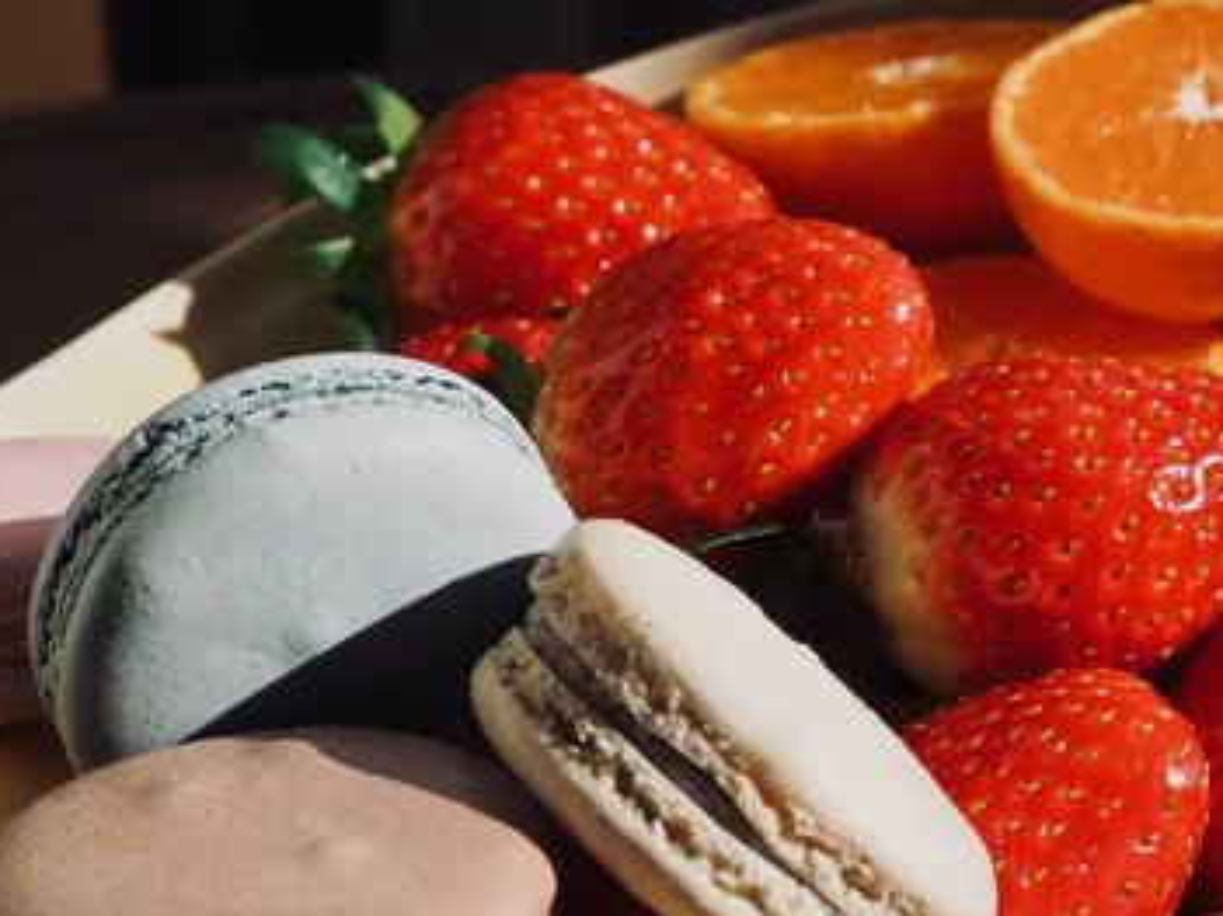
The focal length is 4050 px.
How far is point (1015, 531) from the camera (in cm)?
36.5
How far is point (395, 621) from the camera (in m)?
0.342
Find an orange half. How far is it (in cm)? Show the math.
Pixel: (872, 127)
Endpoints: (684, 113), (987, 130)
Apparent size = sqrt((987 - 684)^2 + (130 - 113)^2) = 303 px
Actual size ≈ 3.5 cm
Depth = focal length * actual size / apparent size = 4050 * 3.5 / 303 = 46.8 cm
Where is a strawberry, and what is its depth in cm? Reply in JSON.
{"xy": [1067, 513], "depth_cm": 36.6}
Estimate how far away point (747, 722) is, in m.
0.319
